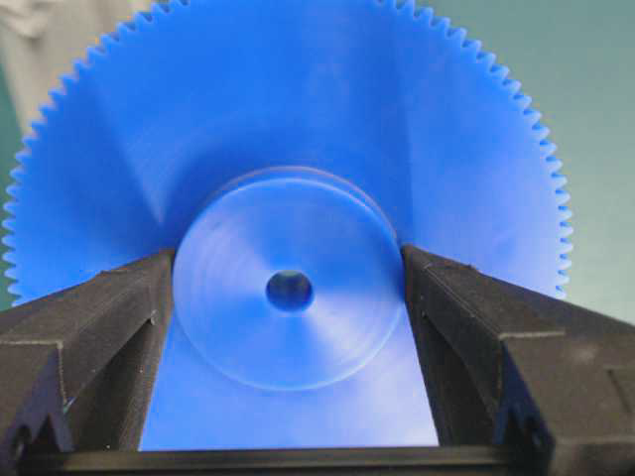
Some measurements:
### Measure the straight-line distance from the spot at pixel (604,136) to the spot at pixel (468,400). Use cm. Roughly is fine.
21 centimetres

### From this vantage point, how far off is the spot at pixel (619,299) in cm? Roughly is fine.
32 centimetres

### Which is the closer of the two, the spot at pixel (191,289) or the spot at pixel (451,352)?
the spot at pixel (451,352)

